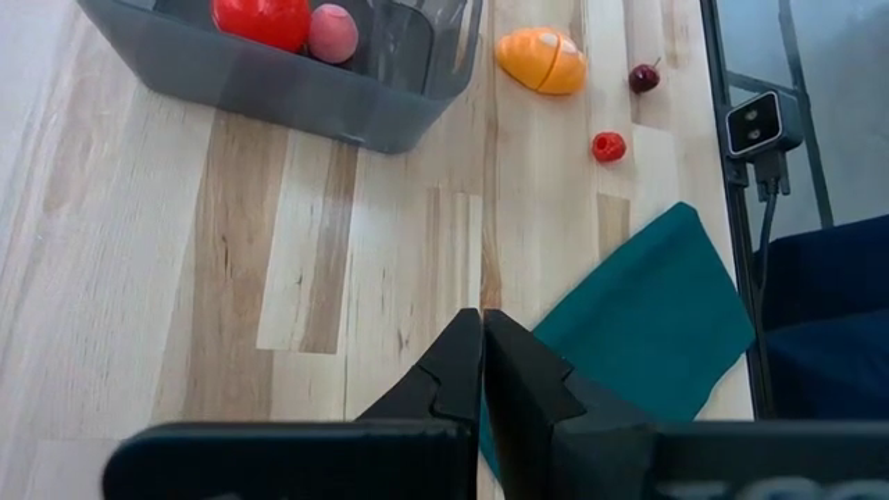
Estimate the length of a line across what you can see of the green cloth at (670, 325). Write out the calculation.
Physical size ≈ 12.5 cm
Edges: (603, 262), (722, 374)
Size in pixels = √((722 - 603)² + (374 - 262)²) = 163 px
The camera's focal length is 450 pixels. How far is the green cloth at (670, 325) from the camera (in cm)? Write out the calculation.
Depth = focal length × physical size / size in pixels = 450 × 12.5 / 163 = 34.5 cm
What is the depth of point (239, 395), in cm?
24.0
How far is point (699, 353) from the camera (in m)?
0.33
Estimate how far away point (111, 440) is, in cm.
21.8
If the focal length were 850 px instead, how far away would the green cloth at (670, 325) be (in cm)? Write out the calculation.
Depth = focal length × physical size / size in pixels = 850 × 12.5 / 163 = 65.2 cm
